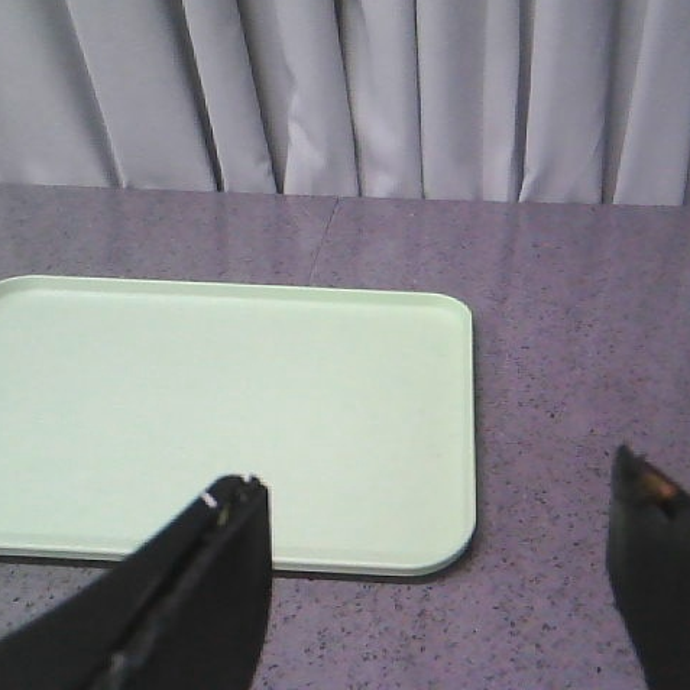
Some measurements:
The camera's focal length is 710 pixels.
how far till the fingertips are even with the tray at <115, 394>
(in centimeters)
31.1 centimeters.
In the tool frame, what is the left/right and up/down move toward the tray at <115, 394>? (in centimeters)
19.9 centimeters left, 12.9 centimeters down.
